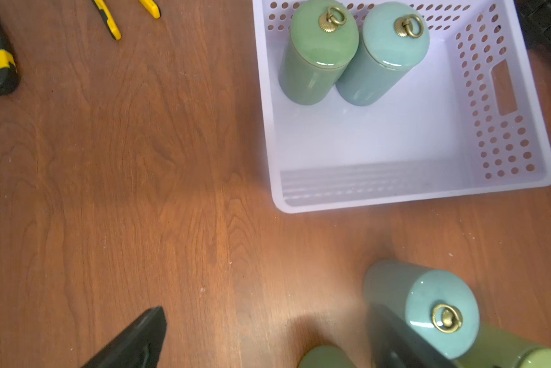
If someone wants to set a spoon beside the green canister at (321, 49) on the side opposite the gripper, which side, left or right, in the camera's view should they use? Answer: Right.
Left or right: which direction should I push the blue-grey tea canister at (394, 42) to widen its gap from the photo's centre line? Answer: Right.
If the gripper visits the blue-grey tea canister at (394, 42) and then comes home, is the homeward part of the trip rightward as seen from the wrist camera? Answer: No.
